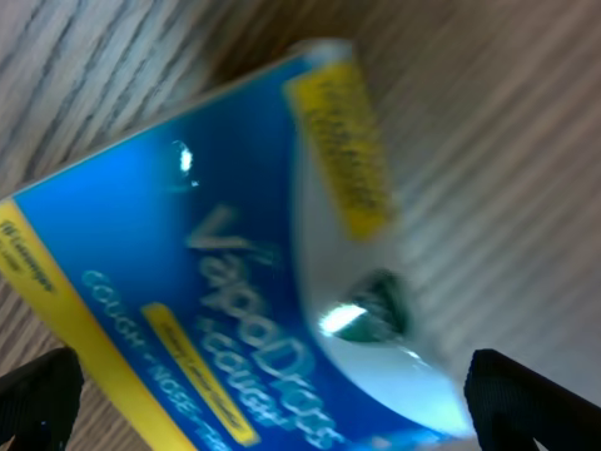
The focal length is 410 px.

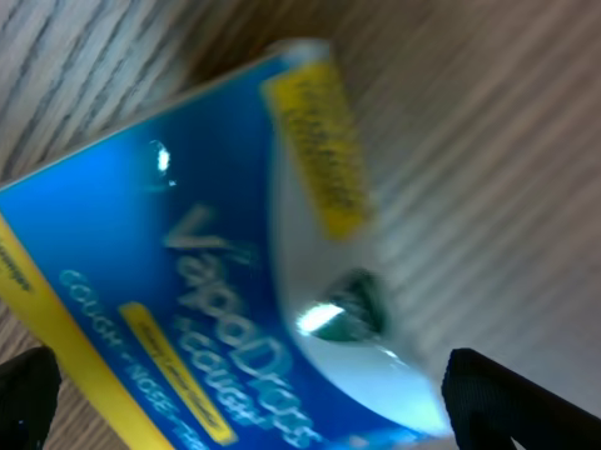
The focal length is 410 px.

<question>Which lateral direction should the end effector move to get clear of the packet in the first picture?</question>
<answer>right</answer>
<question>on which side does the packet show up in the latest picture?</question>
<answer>left</answer>
